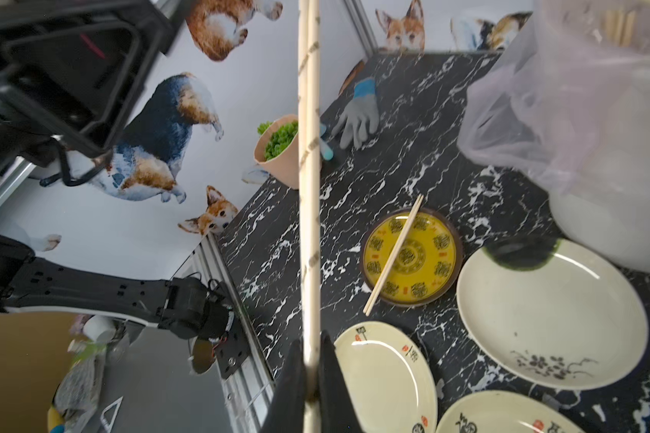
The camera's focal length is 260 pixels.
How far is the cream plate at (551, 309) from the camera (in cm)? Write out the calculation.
True size ≈ 14.8 cm
Opposite edges: (520, 376), (584, 247)
Size in pixels = √((584 − 520)² + (376 − 247)²) = 144 px
Distance = focal length × true size / size in pixels = 260 × 14.8 / 144 = 26.7 cm
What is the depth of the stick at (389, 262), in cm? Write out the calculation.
True size ≈ 19.5 cm
Opposite edges: (365, 314), (422, 195)
Size in pixels = √((422 − 365)² + (314 − 195)²) = 132 px
Distance = focal length × true size / size in pixels = 260 × 19.5 / 132 = 38.4 cm
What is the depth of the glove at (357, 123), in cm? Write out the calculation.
True size ≈ 16.7 cm
Opposite edges: (345, 148), (375, 90)
Size in pixels = √((375 − 345)² + (148 − 90)²) = 65 px
Distance = focal length × true size / size in pixels = 260 × 16.7 / 65 = 66.8 cm
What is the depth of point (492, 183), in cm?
38.4
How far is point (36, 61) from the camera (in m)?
0.108
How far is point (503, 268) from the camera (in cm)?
32.0
